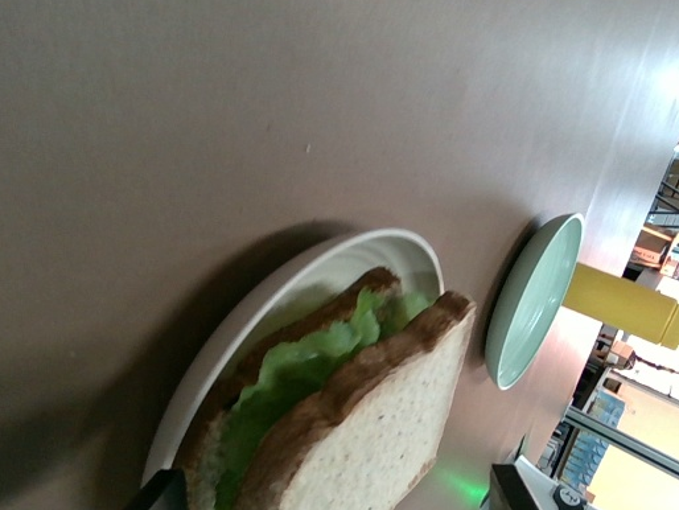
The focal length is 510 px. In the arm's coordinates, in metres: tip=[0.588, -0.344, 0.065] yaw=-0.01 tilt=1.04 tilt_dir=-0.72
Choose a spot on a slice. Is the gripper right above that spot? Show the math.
Slice: pixel (336, 464)
Spot straight below the gripper: (314, 458)
Error right in the image ≈ 0.009 m
Error up in the image ≈ -0.015 m
Image right, in the arm's axes = (cos(yaw), sin(yaw)) = (cos(-0.01), sin(-0.01)) = (1.000, -0.010)
Image up, in the arm's axes = (-sin(yaw), cos(yaw)) = (0.010, 1.000)
Move = error right × image right + error up × image up = 0.009 × (1.000, -0.010) + (-0.015) × (0.010, 1.000) = (0.009, -0.015) m
Goal = tip + move = (0.588, -0.344) + (0.009, -0.015) = (0.597, -0.359) m
Distance to move = √(0.009² + (-0.015)²) = 0.017 m
Lined up (within 0.02 m)? 0.017 < 0.02, so yes
